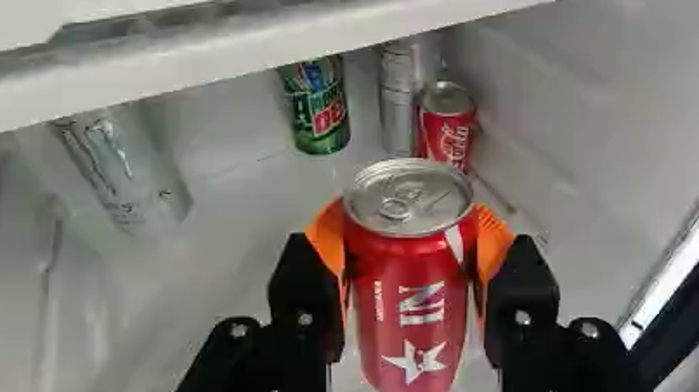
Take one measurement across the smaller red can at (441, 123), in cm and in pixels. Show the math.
Actual size ≈ 5.3 cm
Edge pixels: (418, 119), (474, 129)
Size in the image = sqrt((474 - 418)^2 + (129 - 119)^2) = 57 px
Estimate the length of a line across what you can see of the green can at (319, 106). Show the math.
Actual size ≈ 5.4 cm
Edge pixels: (292, 112), (345, 101)
Size in the image = sqrt((345 - 292)^2 + (112 - 101)^2) = 54 px
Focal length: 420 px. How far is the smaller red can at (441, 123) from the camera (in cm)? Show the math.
Depth = focal length * actual size / size in the image = 420 * 5.3 / 57 = 39.1 cm
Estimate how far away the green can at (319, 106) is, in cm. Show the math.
Depth = focal length * actual size / size in the image = 420 * 5.4 / 54 = 42.0 cm
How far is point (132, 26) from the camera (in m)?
0.128
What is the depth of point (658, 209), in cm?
26.9
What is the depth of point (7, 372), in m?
0.249
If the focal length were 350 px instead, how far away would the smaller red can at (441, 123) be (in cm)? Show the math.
Depth = focal length * actual size / size in the image = 350 * 5.3 / 57 = 32.5 cm
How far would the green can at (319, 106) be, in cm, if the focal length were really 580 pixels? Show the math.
Depth = focal length * actual size / size in the image = 580 * 5.4 / 54 = 58.0 cm
